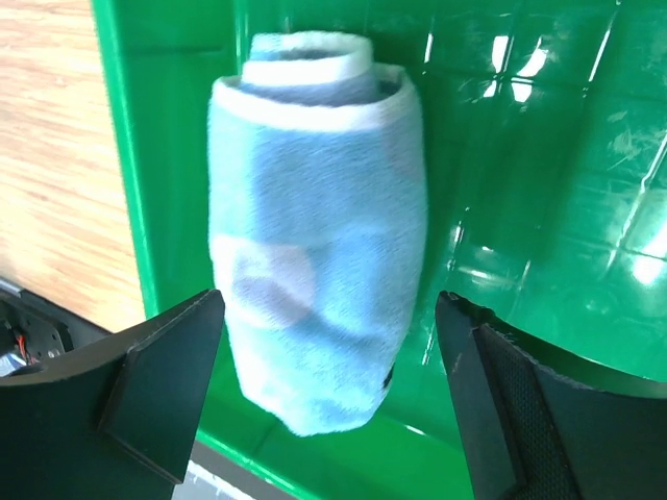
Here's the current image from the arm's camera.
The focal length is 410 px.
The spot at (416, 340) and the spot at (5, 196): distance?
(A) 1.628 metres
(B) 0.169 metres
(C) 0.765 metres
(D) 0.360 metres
(D) 0.360 metres
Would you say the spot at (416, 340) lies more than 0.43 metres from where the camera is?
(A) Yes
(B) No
(B) No
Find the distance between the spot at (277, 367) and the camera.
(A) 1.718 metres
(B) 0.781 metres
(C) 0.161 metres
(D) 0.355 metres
(C) 0.161 metres
